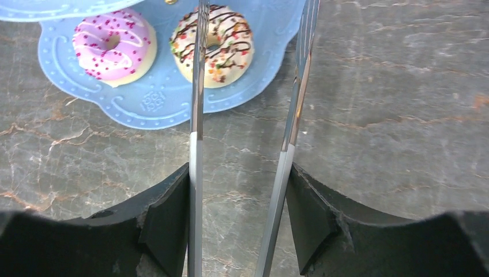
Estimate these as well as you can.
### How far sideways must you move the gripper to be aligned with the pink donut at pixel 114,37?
4.4 inches left

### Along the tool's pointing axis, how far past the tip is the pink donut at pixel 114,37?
4.9 inches

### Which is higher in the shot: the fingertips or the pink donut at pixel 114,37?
the pink donut at pixel 114,37

